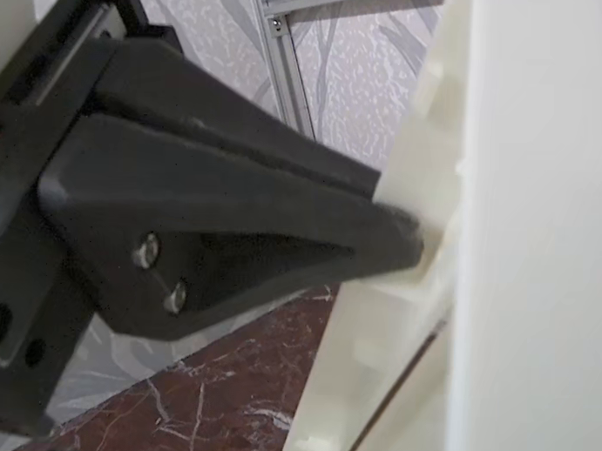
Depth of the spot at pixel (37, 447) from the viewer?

~28.6 inches.

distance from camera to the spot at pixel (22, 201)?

~4.8 inches.

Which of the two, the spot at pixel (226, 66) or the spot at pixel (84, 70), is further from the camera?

The spot at pixel (226, 66).

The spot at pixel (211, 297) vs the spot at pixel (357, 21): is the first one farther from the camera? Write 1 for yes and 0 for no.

0

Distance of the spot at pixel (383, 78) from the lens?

~26.4 inches.

